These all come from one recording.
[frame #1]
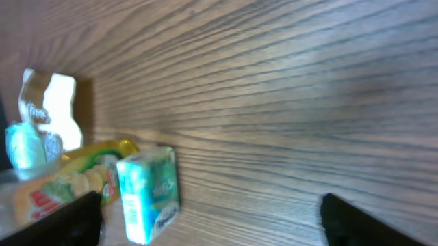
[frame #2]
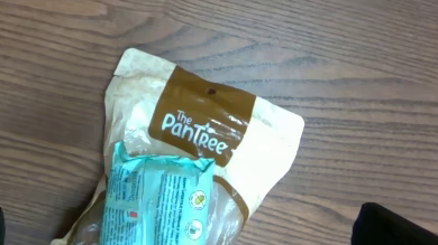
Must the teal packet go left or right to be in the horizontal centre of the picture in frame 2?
Right.
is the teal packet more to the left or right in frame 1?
Left.
